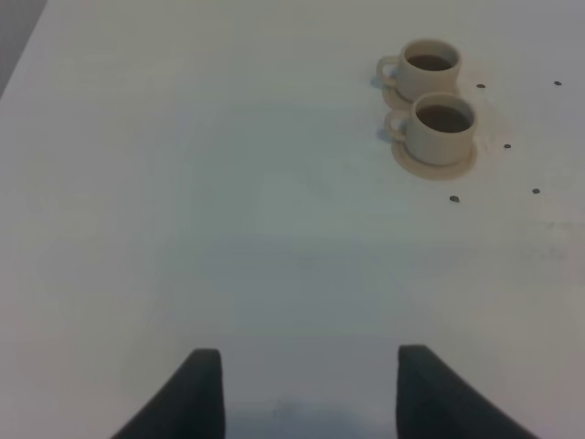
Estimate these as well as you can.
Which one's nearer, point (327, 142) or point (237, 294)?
Point (237, 294).
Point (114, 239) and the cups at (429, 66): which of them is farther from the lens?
The cups at (429, 66).
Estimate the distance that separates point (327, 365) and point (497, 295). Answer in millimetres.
115 mm.
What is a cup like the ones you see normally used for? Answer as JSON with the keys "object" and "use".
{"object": "cup", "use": "holding drinks such as coffee or tea"}
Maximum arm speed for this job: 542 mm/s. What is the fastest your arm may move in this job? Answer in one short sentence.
My arm may move at up to 542 mm/s.
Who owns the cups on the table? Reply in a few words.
Can't tell from the photo.
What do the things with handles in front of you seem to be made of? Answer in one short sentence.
They seem to be made of ceramic.
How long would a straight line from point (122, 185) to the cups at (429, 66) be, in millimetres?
248 mm.
